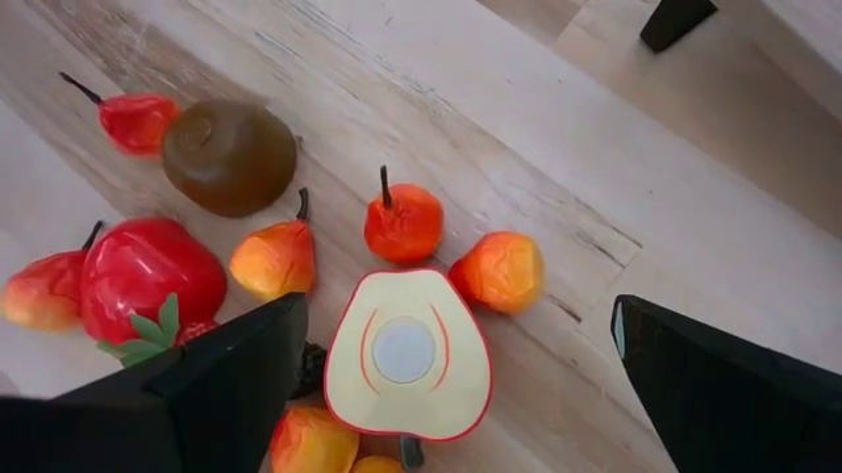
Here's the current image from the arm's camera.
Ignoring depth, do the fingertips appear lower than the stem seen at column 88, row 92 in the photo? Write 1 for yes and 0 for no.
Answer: 1.
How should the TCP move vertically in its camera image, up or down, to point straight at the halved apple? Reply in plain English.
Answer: The gripper, to aim squarely at the halved apple, must move in the image down.
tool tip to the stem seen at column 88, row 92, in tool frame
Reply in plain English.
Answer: Reaching the stem seen at column 88, row 92 means the fingers travel 174 mm to the left, 50 mm up and 123 mm forward.
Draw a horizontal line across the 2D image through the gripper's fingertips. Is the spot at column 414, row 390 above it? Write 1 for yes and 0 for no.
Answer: 0.
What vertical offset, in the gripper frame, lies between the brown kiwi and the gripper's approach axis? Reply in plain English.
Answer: The vertical component of the brown kiwi's offset from the gripper axis, in the wrist image, is 27 mm up.
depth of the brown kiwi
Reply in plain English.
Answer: The camera sees the brown kiwi at a depth of 162 mm.
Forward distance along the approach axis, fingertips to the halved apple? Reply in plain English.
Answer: Measured along the approach axis, the fingertips are short of the halved apple by 19 mm.
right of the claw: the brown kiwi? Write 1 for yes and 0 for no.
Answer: 0
